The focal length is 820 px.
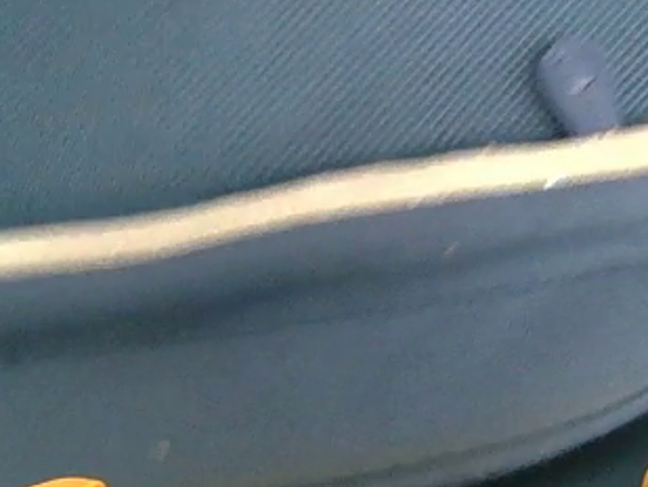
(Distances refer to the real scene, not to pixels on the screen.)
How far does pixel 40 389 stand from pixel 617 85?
0.412 ft

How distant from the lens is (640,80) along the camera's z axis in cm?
16.5

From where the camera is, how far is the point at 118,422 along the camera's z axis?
144 mm

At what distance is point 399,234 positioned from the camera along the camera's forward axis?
0.152 meters

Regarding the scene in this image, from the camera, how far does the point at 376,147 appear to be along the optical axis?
0.159 metres

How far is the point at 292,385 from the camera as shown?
0.147 meters

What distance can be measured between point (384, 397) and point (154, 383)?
0.134ft

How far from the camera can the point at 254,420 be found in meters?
0.145

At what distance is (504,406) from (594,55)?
0.074m

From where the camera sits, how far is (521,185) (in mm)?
156

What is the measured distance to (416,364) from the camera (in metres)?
0.150

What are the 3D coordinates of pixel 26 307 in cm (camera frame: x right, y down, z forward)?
(-5.2, 1.1, 14.7)

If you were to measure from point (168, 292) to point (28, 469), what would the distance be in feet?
0.123

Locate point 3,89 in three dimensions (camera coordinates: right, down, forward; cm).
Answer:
(-6.1, -3.0, 15.8)

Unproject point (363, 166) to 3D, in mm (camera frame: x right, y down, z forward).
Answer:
(8, -15, 157)

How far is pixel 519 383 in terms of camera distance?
15.0 centimetres

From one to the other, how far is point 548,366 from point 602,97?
0.055m
